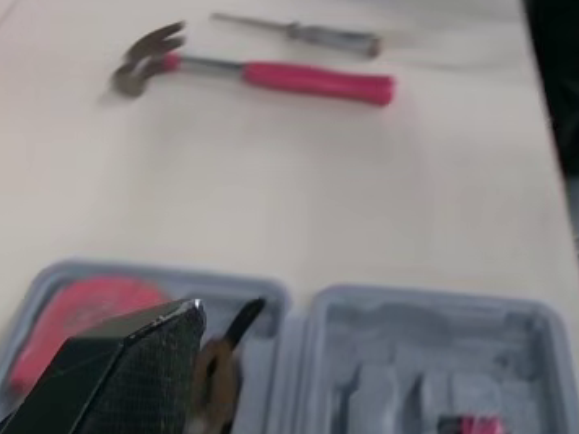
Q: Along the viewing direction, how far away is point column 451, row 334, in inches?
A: 11.5 inches
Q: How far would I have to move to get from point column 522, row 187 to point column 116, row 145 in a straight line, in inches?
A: 9.7 inches
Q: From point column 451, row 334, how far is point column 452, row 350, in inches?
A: 0.4 inches
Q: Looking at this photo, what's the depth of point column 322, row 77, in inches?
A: 17.1 inches
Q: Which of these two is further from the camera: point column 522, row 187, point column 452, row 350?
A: point column 522, row 187
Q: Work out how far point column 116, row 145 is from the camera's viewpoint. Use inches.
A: 16.0 inches
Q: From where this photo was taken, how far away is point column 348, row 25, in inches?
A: 19.4 inches
